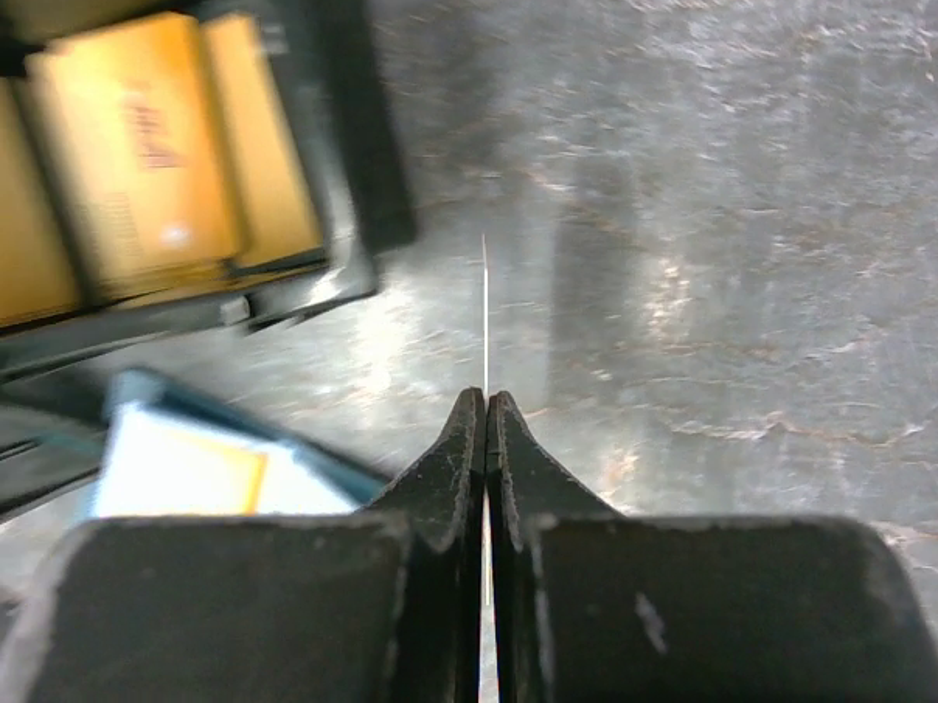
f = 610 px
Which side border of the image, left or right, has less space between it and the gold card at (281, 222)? Left
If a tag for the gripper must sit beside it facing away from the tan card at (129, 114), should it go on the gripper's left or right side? Right
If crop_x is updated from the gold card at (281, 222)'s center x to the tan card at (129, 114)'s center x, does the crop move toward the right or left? Left
